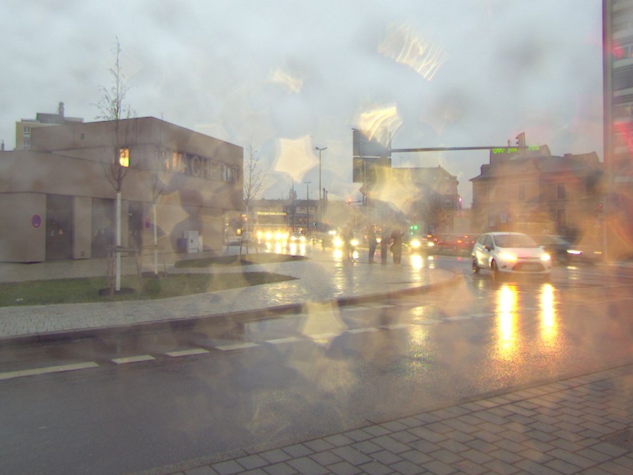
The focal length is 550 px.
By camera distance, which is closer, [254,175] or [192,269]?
[192,269]

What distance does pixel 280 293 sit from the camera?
11669mm

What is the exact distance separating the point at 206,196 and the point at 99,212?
1110 centimetres

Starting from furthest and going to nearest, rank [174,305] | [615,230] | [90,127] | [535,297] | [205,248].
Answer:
[615,230]
[205,248]
[90,127]
[535,297]
[174,305]

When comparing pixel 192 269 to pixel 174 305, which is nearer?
pixel 174 305

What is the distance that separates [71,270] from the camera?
1895cm

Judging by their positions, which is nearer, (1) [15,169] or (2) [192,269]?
(2) [192,269]

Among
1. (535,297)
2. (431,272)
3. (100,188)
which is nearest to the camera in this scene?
(431,272)

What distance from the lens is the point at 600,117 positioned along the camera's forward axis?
78993 millimetres

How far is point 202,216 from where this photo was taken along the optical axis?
3651cm

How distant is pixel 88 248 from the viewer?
25121 mm

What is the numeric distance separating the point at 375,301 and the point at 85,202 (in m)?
18.3

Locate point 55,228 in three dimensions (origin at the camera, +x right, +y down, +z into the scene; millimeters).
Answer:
(-11037, -321, 22203)

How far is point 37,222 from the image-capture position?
856 inches

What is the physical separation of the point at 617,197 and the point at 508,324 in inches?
2147

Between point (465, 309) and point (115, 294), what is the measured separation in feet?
22.8

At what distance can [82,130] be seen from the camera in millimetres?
31214

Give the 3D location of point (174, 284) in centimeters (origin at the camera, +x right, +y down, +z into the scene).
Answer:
(-373, 119, 1424)

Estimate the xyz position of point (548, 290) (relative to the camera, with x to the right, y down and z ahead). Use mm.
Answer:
(7161, 1578, 18748)

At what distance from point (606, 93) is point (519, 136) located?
57.1 meters

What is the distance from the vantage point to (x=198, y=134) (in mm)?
35553

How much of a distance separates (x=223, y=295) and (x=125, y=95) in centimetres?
542

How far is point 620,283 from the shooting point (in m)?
28.4
